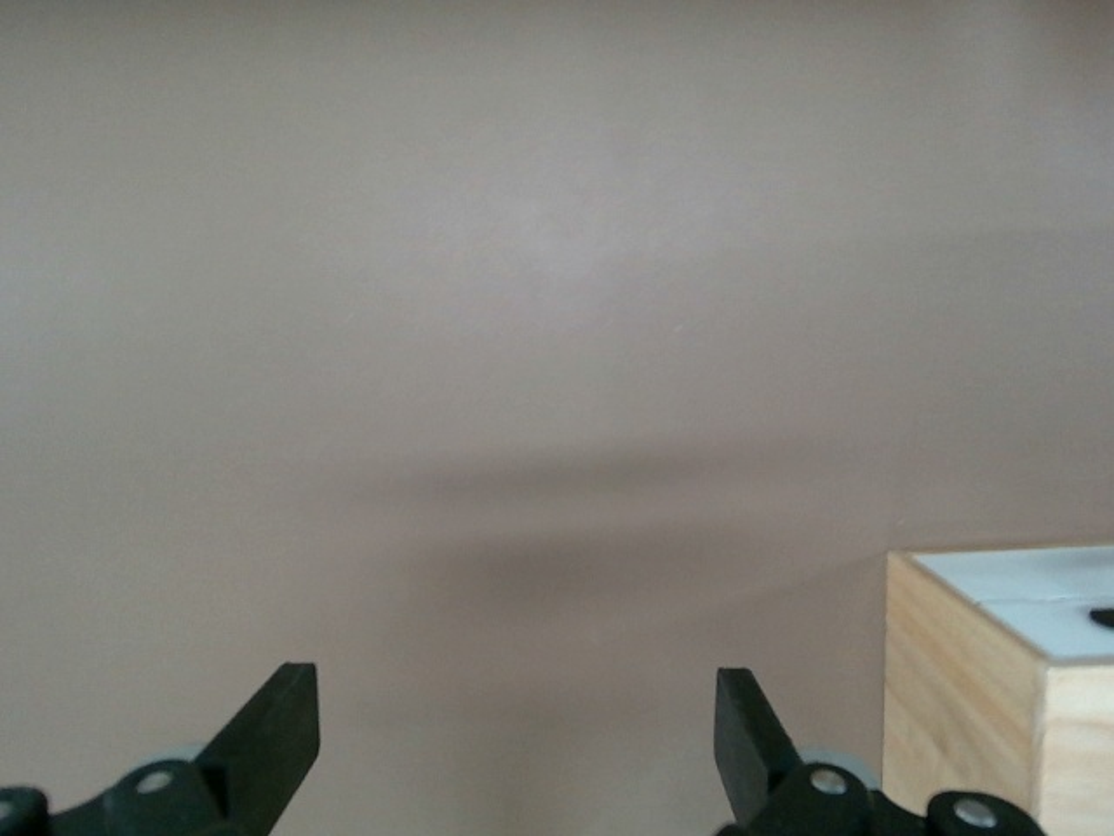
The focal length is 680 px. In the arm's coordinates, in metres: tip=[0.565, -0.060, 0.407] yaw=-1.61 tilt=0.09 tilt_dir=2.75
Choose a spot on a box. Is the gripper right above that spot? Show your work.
Box: pixel (984, 688)
Going straight down, the gripper lands at: (566, 413)
Gap right in the picture ≈ 0.285 m
Gap up in the picture ≈ -0.169 m
Picture right, in the arm's axes = (cos(yaw), sin(yaw)) = (cos(-1.61), sin(-1.61)) = (-0.039, -0.999)
Picture up, in the arm's axes = (-sin(yaw), cos(yaw)) = (0.999, -0.039)
Move = gap right × picture right + gap up × picture up = 0.285 × (-0.039, -0.999) + (-0.169) × (0.999, -0.039) = (-0.180, -0.278) m
Target = tip + move = (0.565, -0.060) + (-0.180, -0.278) = (0.385, -0.338) m
Length of the move = √((-0.180)² + (-0.278)²) = 0.331 m
Lined up (within 0.02 m)? 0.331 ≥ 0.02, so no
